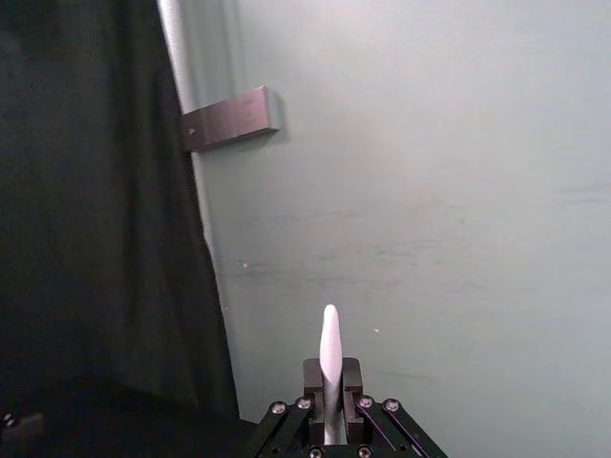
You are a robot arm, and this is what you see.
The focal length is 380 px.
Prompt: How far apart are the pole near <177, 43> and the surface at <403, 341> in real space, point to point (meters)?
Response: 0.861 m

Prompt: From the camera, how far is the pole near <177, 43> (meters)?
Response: 0.910 m

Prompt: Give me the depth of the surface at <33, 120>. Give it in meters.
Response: 0.750 m

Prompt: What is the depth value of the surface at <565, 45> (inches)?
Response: 21.5 in

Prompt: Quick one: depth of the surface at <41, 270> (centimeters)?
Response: 76.8 cm

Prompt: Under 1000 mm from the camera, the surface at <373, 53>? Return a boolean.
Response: true

